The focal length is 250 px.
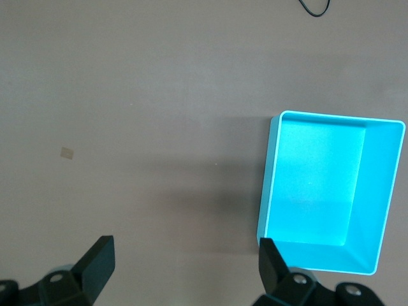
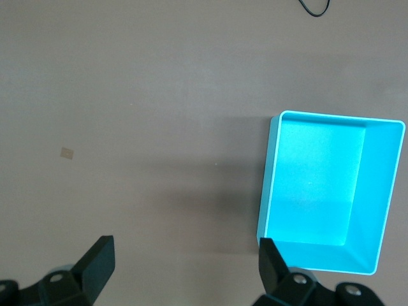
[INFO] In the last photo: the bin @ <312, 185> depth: 584 mm
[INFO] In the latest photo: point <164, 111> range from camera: 566 mm
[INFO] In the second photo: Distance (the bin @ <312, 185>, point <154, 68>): 457 mm
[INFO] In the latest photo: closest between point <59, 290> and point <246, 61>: point <59, 290>
